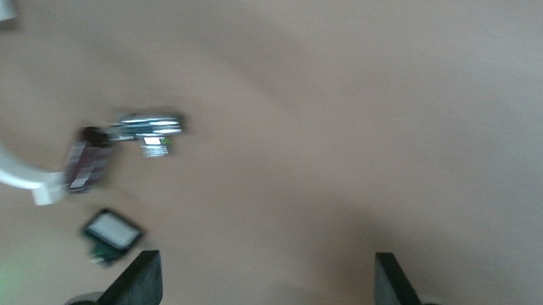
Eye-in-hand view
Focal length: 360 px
the curved white bracket @ 10,171 forward offset from the gripper tips along the gripper's axis	7.6 inches
gripper-frame up/down to the curved white bracket @ 10,171	up: 0.4 inches
lateral move to align with the curved white bracket @ 10,171	left: 10.5 inches
